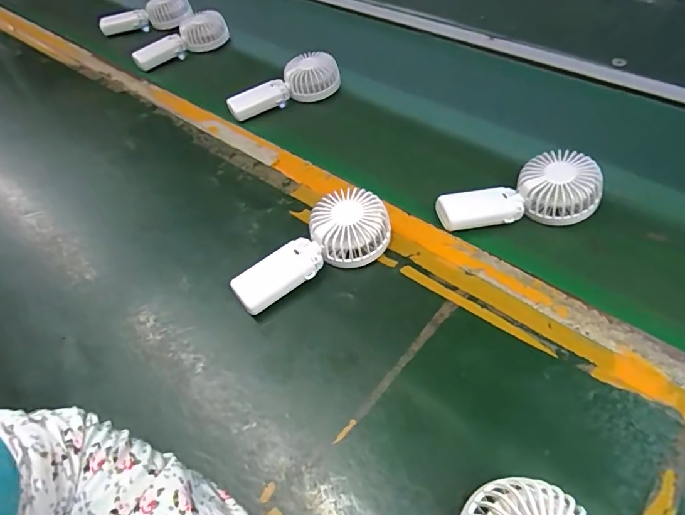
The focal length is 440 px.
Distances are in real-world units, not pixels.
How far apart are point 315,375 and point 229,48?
0.70 metres

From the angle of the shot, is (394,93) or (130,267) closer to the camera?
(130,267)

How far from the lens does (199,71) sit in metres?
0.85

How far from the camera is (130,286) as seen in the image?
50.1cm

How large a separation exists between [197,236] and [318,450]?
297 millimetres

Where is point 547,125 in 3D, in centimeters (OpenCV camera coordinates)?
(29.2, -18.8, 63.0)

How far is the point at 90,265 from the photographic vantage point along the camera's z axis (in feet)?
1.70

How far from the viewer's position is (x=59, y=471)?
283 millimetres

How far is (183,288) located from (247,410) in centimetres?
16.7

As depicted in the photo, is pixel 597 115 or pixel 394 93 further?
pixel 394 93

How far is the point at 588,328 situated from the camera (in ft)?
1.38

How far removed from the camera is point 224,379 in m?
0.41

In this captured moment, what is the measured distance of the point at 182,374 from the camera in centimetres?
42.0

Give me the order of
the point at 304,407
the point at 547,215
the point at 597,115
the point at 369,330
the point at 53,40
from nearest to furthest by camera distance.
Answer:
the point at 304,407
the point at 369,330
the point at 547,215
the point at 597,115
the point at 53,40

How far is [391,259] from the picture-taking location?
48.7 centimetres

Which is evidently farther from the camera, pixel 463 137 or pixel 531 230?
pixel 463 137

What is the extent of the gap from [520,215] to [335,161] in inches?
12.72

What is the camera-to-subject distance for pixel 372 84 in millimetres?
742

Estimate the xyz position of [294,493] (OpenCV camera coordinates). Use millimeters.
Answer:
(-38, 187, 352)

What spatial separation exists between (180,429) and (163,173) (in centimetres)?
36.4

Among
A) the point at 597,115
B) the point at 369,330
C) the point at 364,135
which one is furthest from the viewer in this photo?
the point at 364,135

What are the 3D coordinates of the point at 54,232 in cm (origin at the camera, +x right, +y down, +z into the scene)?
(-36.4, -3.1, 56.0)

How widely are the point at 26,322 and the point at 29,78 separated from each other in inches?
25.71
